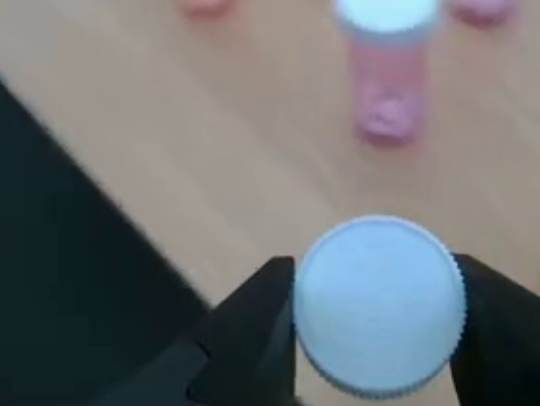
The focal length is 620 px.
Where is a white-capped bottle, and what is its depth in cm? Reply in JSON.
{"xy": [379, 306], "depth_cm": 9.3}
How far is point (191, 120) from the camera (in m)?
0.221
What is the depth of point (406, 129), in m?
0.200
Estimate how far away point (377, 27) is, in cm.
15.4
